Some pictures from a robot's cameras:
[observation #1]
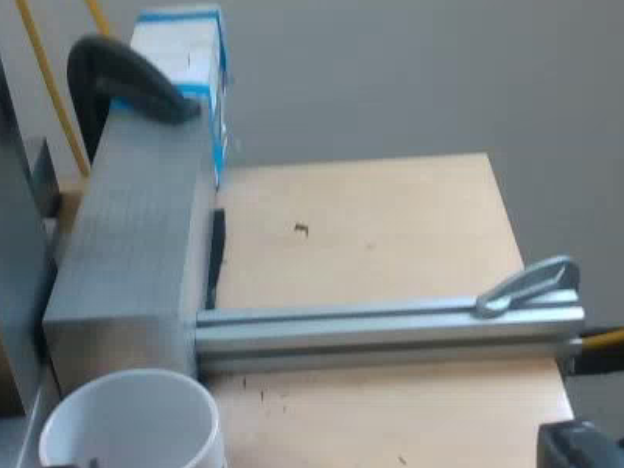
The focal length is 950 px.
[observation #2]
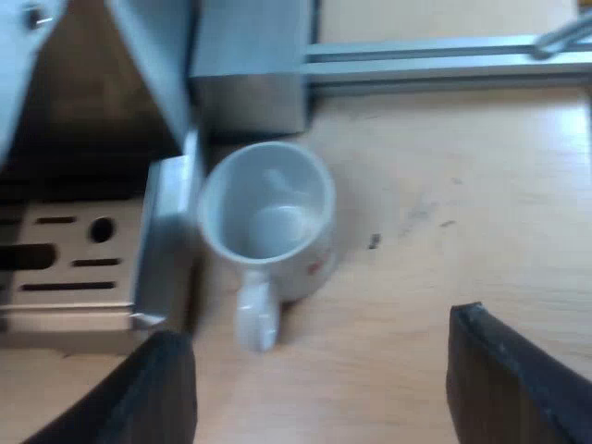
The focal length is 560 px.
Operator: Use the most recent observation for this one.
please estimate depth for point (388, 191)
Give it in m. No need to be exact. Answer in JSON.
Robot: {"value_m": 0.4}
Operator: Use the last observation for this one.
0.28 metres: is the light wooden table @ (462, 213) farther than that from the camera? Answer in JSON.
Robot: {"value": true}
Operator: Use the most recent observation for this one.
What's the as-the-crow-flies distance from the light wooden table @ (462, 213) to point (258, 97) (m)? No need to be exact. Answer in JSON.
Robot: {"value_m": 0.2}
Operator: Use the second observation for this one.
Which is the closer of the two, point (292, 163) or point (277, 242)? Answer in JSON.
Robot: {"value": "point (292, 163)"}
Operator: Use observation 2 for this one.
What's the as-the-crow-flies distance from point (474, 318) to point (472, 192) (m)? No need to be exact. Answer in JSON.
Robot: {"value_m": 0.3}
